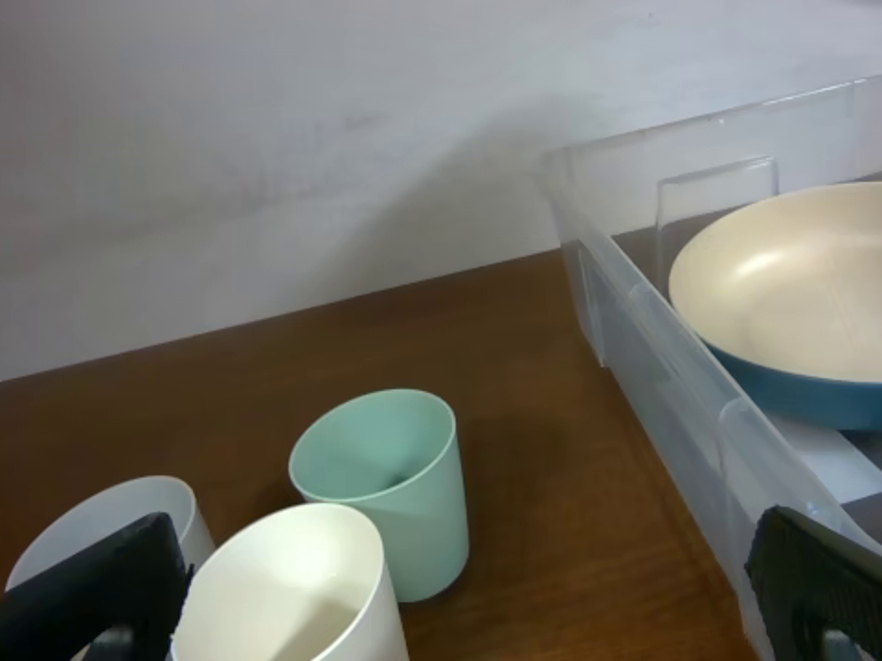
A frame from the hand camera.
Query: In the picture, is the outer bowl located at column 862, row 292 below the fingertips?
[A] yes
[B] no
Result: [B]
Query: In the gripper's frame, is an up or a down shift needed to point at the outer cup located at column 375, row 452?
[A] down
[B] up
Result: [A]
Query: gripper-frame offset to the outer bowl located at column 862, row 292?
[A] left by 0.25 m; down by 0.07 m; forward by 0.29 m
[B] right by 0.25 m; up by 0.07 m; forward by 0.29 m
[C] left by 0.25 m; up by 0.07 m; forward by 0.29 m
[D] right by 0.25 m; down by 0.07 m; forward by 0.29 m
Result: [D]
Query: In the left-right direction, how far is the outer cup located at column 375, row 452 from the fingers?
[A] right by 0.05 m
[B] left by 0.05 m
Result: [B]
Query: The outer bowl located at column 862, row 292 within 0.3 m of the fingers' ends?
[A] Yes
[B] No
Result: [B]
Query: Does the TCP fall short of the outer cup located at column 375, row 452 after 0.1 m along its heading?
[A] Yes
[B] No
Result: [A]
